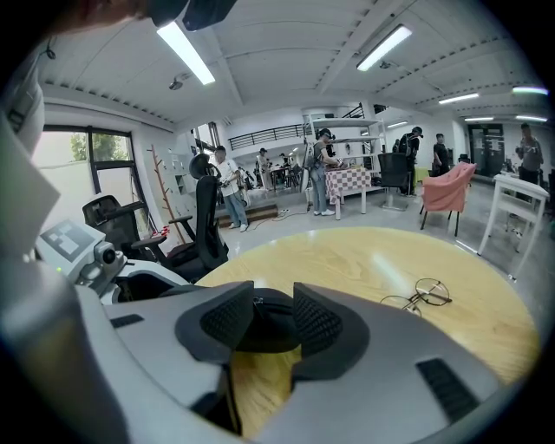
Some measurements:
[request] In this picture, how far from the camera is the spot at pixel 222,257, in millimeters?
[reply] 955 mm
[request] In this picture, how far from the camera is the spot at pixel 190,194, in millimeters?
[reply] 2704 mm
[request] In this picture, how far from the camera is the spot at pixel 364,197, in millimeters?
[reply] 1911 mm
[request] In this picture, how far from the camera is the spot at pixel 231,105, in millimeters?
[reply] 2505 mm
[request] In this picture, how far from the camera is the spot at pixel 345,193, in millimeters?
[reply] 2728 mm
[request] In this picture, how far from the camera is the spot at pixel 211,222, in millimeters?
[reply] 949 mm
